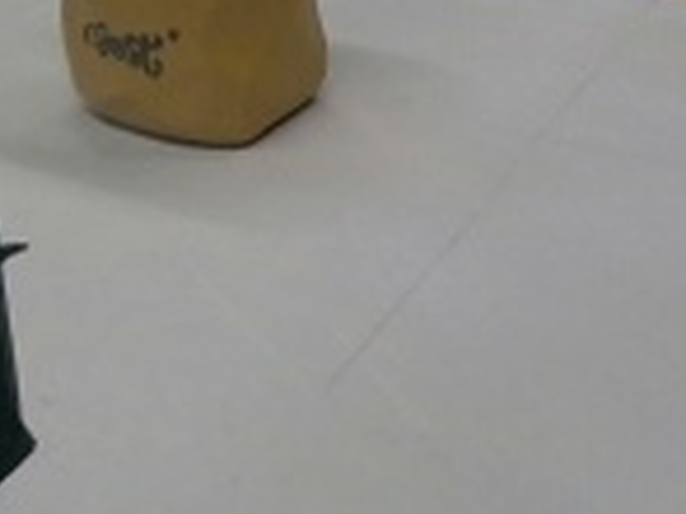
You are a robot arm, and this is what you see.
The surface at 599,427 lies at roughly 21.0 centimeters from the camera.
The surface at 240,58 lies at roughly 30.6 centimeters from the camera.
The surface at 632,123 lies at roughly 32.6 centimeters from the camera.
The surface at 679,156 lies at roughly 30.6 centimeters from the camera.
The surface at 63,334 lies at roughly 24.8 centimeters from the camera.
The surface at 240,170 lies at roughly 31.1 centimeters from the camera.
